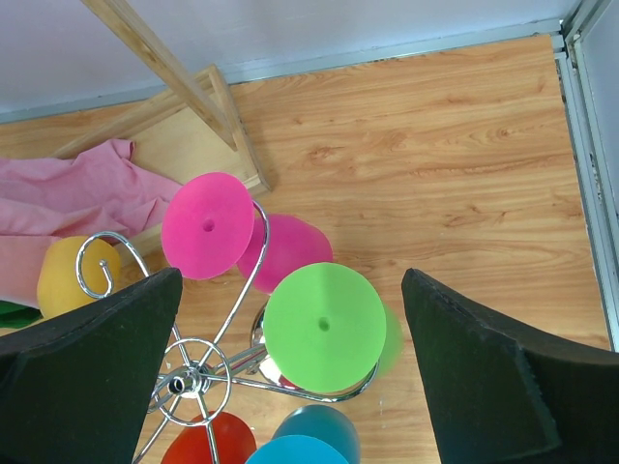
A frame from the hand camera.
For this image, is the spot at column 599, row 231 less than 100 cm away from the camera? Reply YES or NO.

YES

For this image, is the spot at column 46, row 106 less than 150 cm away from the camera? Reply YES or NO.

YES

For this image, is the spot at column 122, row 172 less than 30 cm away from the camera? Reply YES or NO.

NO

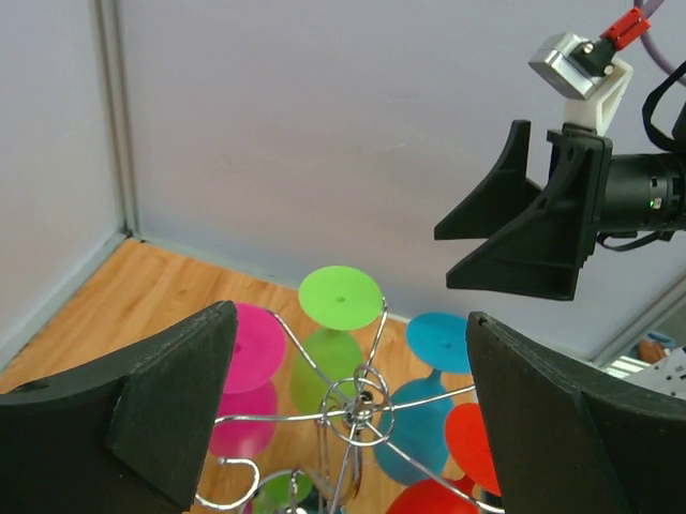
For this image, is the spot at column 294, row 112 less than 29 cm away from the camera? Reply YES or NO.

NO

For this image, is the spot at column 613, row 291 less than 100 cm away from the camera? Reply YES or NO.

YES

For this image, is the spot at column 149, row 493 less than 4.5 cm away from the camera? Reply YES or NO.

NO

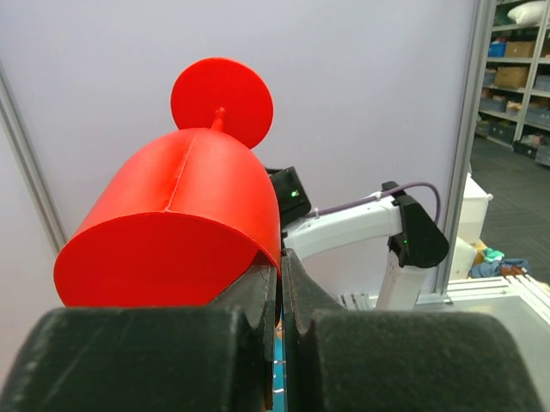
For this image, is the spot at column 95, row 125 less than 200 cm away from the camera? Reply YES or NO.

YES

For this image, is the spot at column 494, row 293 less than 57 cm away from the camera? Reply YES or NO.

NO

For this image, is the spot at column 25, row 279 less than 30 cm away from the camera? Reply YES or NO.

NO

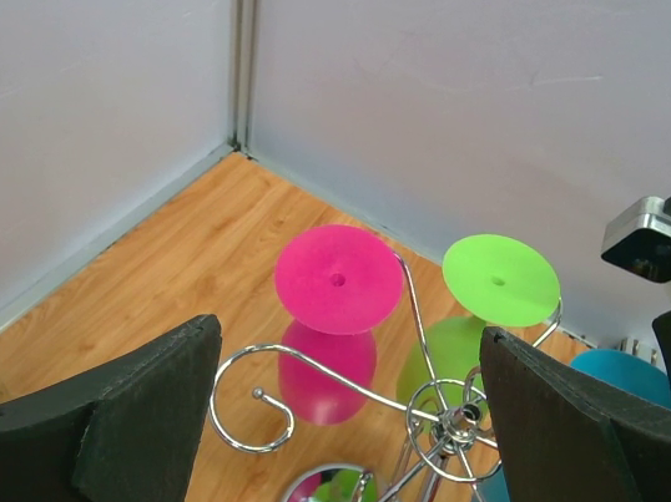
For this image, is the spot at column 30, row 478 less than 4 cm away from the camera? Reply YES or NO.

NO

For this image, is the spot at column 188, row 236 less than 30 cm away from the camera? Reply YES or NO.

NO

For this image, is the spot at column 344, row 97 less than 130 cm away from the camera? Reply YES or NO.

YES

